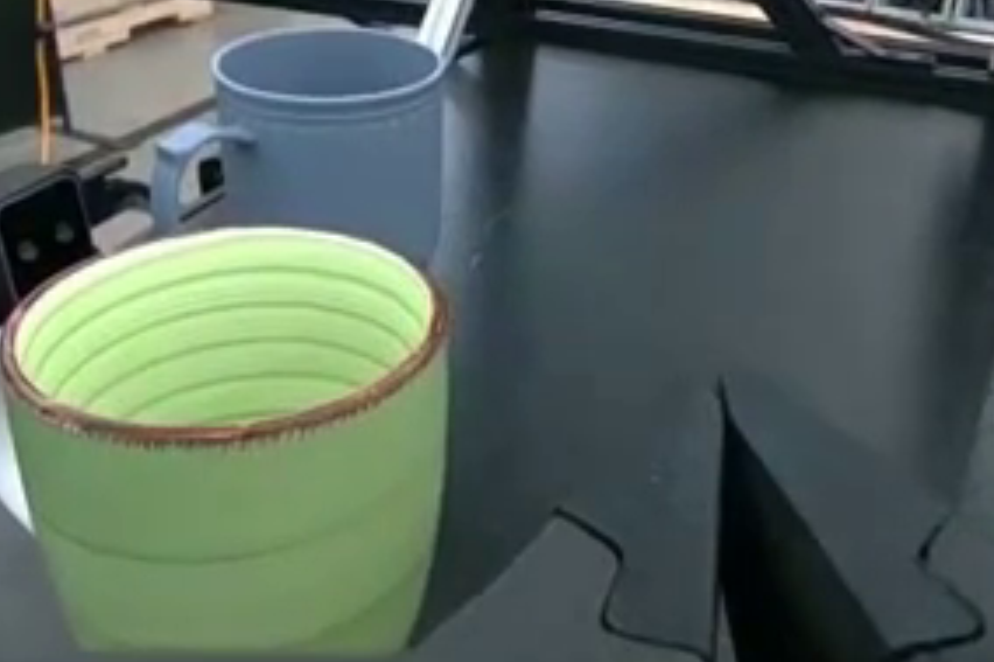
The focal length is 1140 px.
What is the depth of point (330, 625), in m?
0.245
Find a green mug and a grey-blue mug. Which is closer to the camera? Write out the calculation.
Green mug: pixel (201, 394), depth ~ 27.0 cm
Grey-blue mug: pixel (327, 145), depth ~ 42.5 cm
Comparison: 27.0 < 42.5
Closer: green mug
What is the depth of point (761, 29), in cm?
83.9
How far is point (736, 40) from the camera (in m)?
0.843
